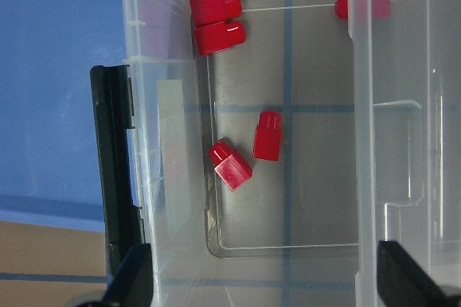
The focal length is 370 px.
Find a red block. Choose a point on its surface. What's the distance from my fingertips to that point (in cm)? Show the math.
Where the fingertips would meet: at (262, 249), depth ≈ 16.0 cm
Red block: at (232, 168), depth ≈ 43.9 cm
Ahead = object depth - fingertip depth = 43.9 - 16.0 = 27.9 cm
Right of the fingertips ≈ -1.4 cm
Down from the fingertips ≈ 0.3 cm
Straight-line distance = √(ahead² + right² + down²) = √(27.9² + (-1.4)² + 0.3²) = 27.9 cm
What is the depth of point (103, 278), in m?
0.50
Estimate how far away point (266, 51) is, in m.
0.46
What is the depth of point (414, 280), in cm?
11.5
